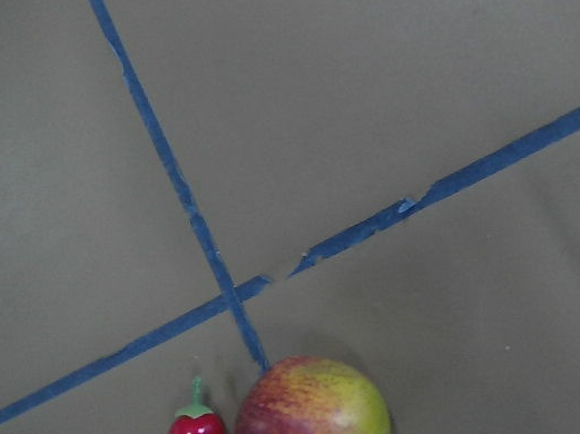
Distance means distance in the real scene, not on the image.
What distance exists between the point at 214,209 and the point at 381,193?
0.354ft

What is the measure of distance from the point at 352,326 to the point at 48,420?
0.801 feet

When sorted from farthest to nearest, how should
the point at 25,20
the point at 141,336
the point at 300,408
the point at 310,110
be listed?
the point at 25,20 → the point at 141,336 → the point at 310,110 → the point at 300,408

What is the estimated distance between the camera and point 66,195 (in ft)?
1.232

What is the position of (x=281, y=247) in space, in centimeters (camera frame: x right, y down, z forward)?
(-0.5, 1.8, 31.1)

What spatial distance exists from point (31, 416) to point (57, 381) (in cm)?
3.8

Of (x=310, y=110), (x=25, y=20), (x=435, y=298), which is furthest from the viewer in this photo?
(x=25, y=20)

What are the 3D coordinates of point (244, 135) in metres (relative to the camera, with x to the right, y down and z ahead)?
(-0.028, -0.051, 0.320)

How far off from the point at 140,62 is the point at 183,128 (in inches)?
2.25

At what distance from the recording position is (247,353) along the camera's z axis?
12.64 inches

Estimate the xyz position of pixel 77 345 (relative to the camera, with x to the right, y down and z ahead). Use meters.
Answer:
(-0.150, 0.091, 0.373)

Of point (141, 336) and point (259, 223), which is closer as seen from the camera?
point (259, 223)

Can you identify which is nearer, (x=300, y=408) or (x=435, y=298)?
(x=300, y=408)

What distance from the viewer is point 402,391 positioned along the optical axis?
0.285m

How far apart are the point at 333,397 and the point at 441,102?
162 millimetres

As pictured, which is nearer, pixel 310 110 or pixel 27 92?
pixel 310 110

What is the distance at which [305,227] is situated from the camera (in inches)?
12.01

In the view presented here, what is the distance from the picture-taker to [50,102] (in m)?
0.380

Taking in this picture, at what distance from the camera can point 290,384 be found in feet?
0.822

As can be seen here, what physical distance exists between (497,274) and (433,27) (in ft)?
0.449

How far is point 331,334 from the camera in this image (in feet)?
0.985

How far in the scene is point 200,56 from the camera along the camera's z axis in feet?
1.085

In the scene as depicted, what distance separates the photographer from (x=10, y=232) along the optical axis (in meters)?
0.397
